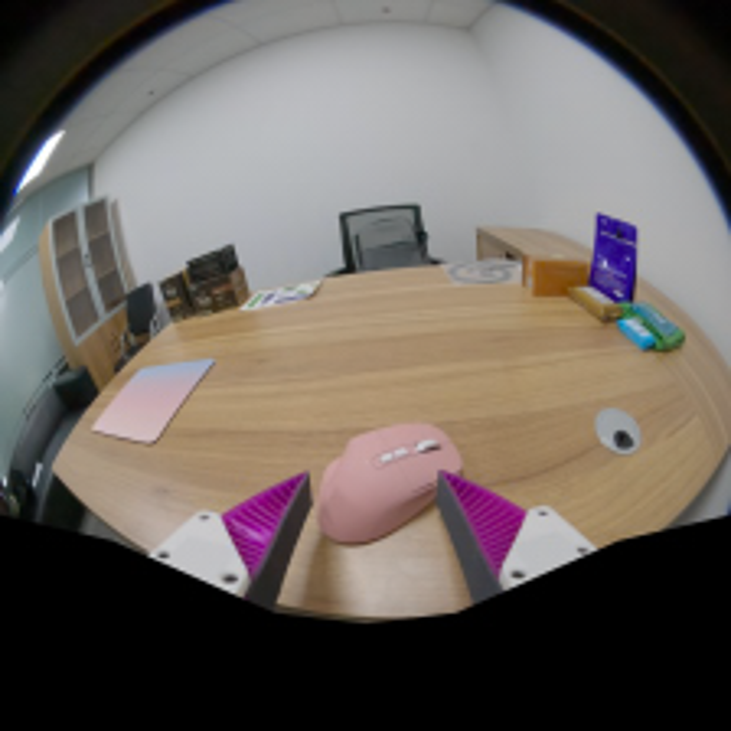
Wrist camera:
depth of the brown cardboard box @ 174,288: 69 centimeters
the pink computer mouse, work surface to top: 4 centimeters
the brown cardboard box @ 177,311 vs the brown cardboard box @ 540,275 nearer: the brown cardboard box @ 540,275
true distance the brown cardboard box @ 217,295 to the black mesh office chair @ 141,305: 177 centimeters
